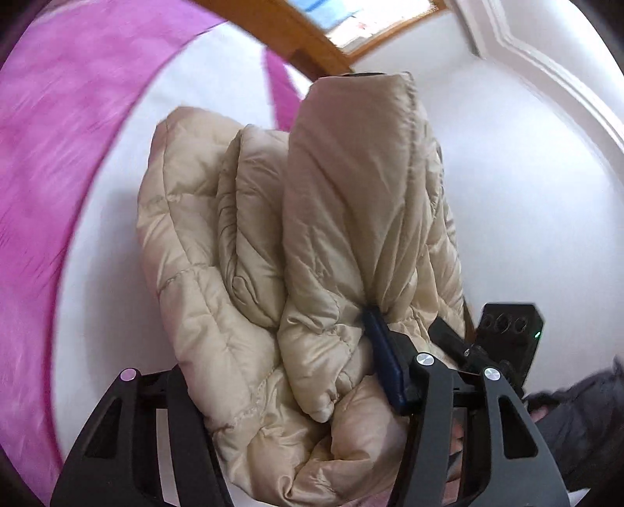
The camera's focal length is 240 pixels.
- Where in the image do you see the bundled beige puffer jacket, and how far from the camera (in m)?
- (296, 242), 0.095 m
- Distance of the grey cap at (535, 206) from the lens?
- No grey cap visible
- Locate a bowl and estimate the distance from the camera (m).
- Not in view
